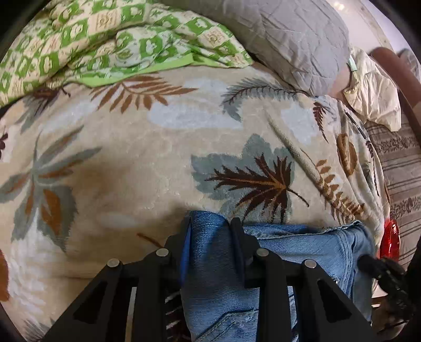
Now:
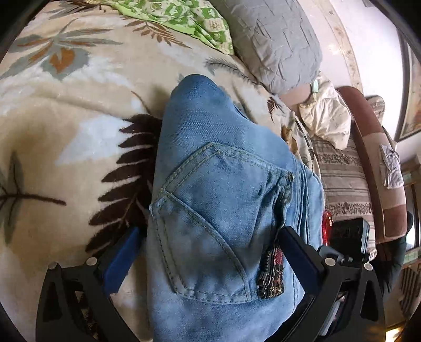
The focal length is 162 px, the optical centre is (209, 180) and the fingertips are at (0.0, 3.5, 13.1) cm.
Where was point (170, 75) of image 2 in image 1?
[178, 168]
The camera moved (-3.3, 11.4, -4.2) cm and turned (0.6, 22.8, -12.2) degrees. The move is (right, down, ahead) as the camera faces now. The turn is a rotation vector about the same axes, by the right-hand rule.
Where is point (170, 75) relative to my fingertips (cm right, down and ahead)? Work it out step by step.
Same point in image 1: (178, 168)
Lens distortion: too large to triangulate
Estimated depth ≈ 17.1 cm
Right of the camera ≈ -5.1 cm
Down from the camera ≈ -13.5 cm
Offset = (right, down, depth) - fingertips = (-5.1, -13.5, 17.1) - (0.0, 3.5, 13.1) = (-5.1, -17.0, 4.0) cm
Would closing now pinch that exact spot? no
